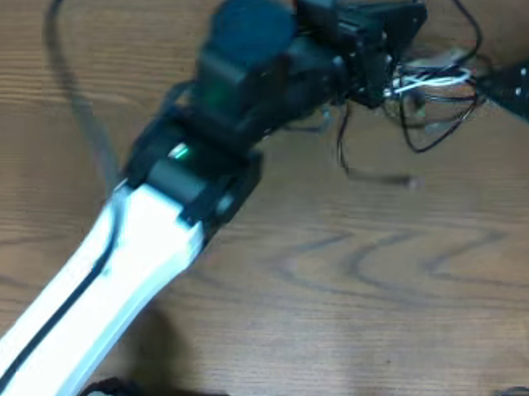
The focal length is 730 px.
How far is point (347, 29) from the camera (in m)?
0.56
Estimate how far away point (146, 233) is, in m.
0.47
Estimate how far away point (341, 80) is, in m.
0.57
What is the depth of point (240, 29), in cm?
47.4
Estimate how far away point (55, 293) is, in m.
0.45
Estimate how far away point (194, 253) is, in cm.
50.5
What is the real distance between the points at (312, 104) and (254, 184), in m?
0.08
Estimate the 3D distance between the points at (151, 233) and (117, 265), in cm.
2.9
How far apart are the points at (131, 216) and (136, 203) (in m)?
0.01
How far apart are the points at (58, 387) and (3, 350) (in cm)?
3.9
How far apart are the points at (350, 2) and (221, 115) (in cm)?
16.6
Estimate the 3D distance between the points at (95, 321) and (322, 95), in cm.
23.7
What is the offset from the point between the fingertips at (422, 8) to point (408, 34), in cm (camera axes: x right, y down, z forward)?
-1.4, 2.4, -1.3
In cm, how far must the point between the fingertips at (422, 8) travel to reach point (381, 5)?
4.4
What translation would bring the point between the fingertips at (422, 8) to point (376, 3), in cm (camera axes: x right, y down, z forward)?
-4.2, 0.1, -2.5
